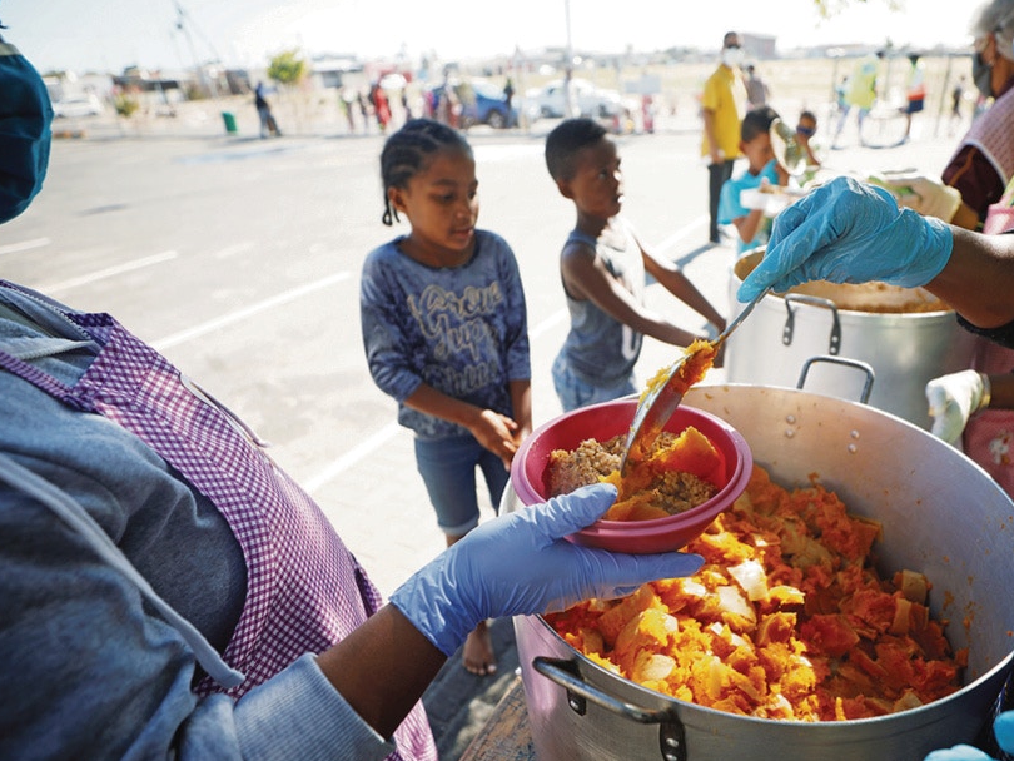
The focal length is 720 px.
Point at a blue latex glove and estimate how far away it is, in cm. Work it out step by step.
Pixel: (527, 570)
Edges: (394, 603), (700, 557)
Size in pixels = √((700 − 394)² + (603 − 557)²) = 309 px
Physical size ≈ 17.8 cm
Depth = focal length × physical size / size in pixels = 720 × 17.8 / 309 = 41.5 cm
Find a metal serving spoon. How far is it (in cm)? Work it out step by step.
Pixel: (672, 391)
Edges: (619, 471), (761, 292)
Size in pixels = √((761 − 619)² + (471 − 292)²) = 228 px
Physical size ≈ 16.2 cm
Depth = focal length × physical size / size in pixels = 720 × 16.2 / 228 = 51.2 cm
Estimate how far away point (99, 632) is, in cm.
29.7
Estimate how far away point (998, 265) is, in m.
0.491
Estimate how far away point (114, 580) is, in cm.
30.4
